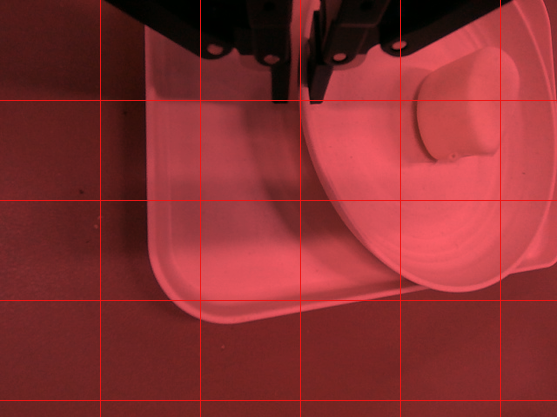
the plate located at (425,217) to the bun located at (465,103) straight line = 6.4 cm
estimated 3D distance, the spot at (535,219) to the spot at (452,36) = 12.9 cm
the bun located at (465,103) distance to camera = 16.9 cm
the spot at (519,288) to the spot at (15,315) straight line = 30.4 cm
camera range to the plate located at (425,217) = 19.4 cm
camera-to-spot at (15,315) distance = 11.6 cm
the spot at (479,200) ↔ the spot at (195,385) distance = 19.8 cm
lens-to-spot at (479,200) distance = 21.5 cm
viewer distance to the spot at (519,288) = 24.9 cm
